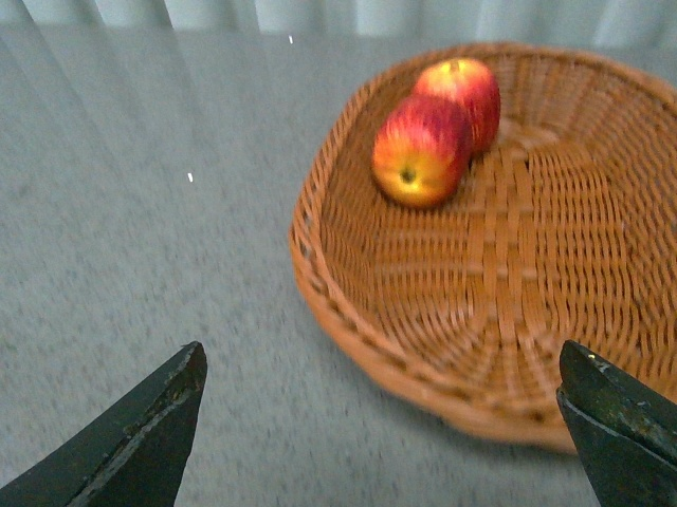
<question>Considering the gripper fingers open to 1.2 in, is the apple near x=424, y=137 too wide to fit between them?
a. Yes
b. No</question>
<answer>a.</answer>
<question>In the image, does the wicker basket near x=455, y=301 appear up or down from the apple?
a. up
b. down</question>
<answer>b.</answer>
<question>If the camera stays put, does the wicker basket near x=455, y=301 need to go right or left to end up horizontally centred?
a. right
b. left</question>
<answer>b.</answer>
